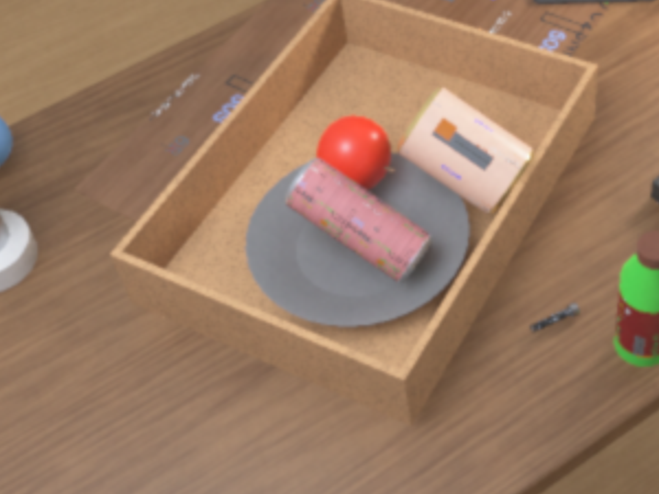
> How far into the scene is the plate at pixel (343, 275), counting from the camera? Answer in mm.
1115
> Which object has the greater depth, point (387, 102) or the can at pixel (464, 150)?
point (387, 102)
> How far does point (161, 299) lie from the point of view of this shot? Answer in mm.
1094
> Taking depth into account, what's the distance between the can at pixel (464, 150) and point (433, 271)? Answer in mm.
116
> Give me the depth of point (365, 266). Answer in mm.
1118
